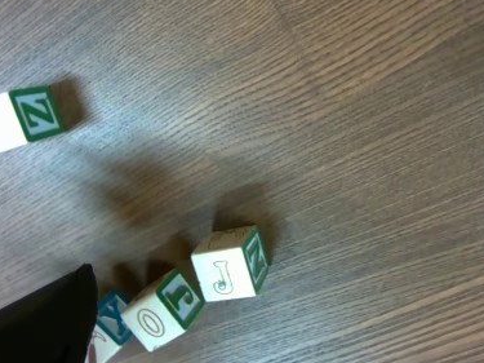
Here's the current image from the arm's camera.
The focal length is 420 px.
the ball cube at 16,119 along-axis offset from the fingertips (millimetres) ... 135
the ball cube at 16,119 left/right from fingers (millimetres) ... left by 153
